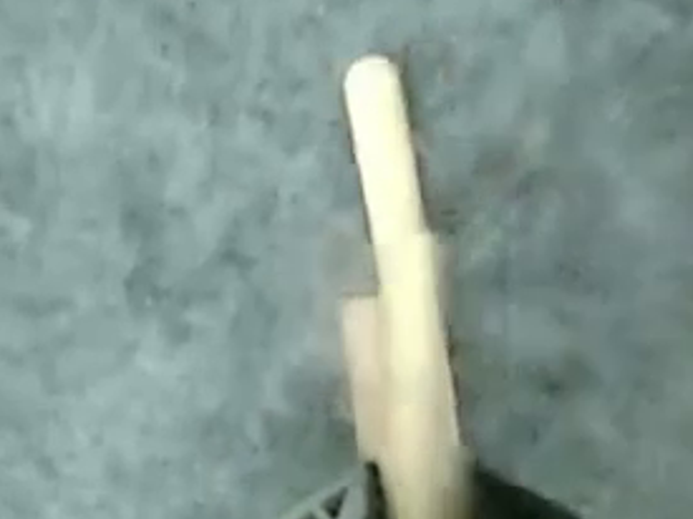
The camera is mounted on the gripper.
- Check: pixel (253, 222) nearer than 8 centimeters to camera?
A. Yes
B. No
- B.
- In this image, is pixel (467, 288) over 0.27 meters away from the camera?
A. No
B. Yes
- A.
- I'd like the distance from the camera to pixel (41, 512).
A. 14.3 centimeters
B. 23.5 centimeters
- A.
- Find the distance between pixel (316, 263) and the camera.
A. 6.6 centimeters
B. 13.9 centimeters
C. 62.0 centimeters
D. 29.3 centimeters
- B.
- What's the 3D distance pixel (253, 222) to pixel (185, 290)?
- 1.1 centimeters
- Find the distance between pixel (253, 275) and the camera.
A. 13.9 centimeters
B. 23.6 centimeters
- A.
